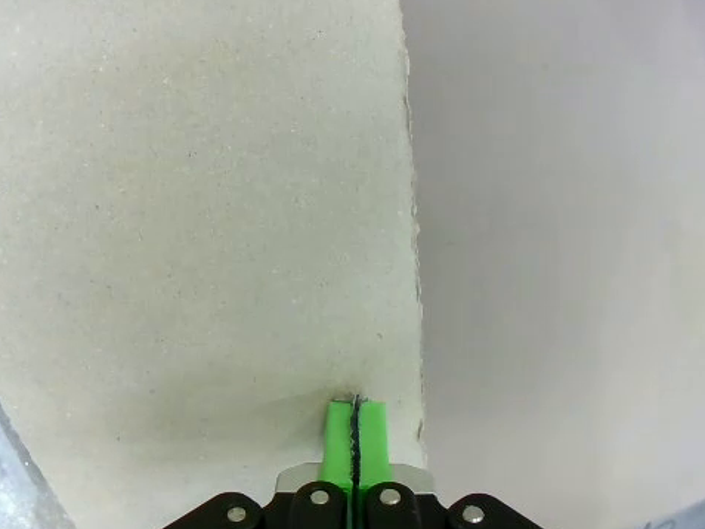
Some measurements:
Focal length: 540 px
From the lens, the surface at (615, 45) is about 204 millimeters away.
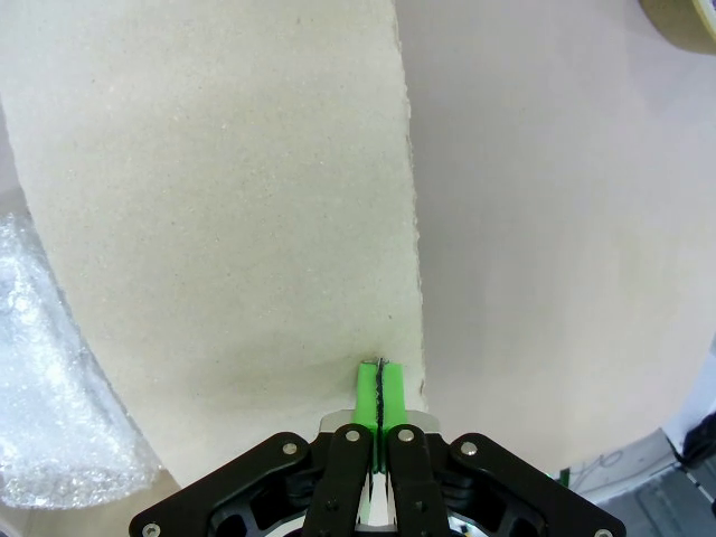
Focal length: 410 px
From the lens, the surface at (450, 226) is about 225 millimeters away.
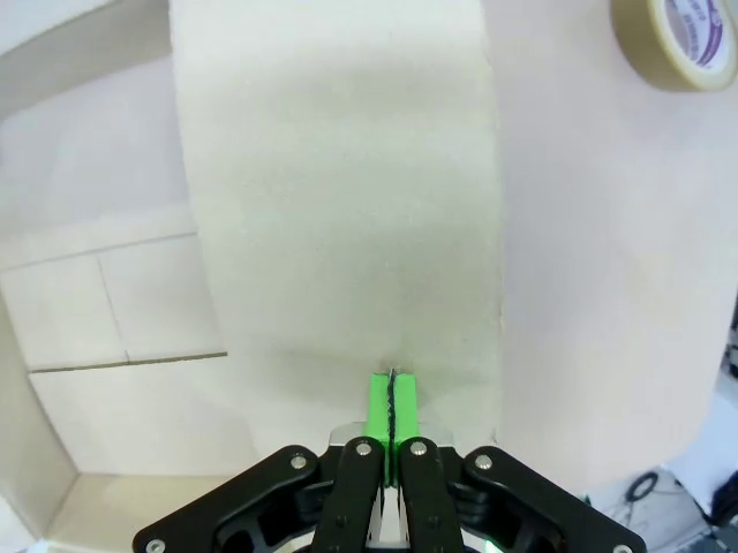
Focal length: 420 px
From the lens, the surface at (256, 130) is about 149 millimeters away.
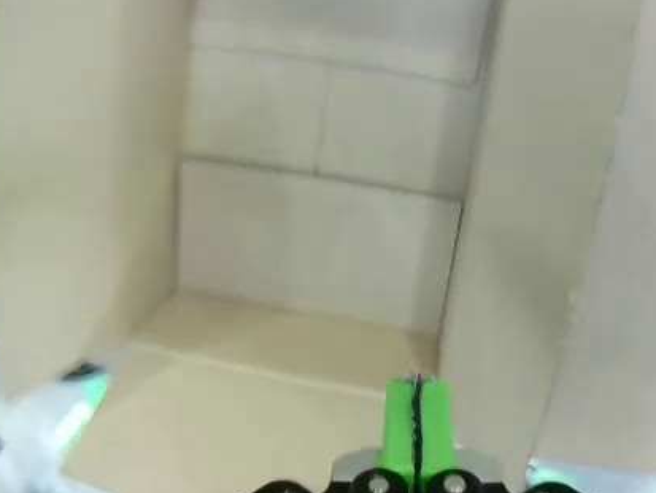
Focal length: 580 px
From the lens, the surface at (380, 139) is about 452 millimeters away.
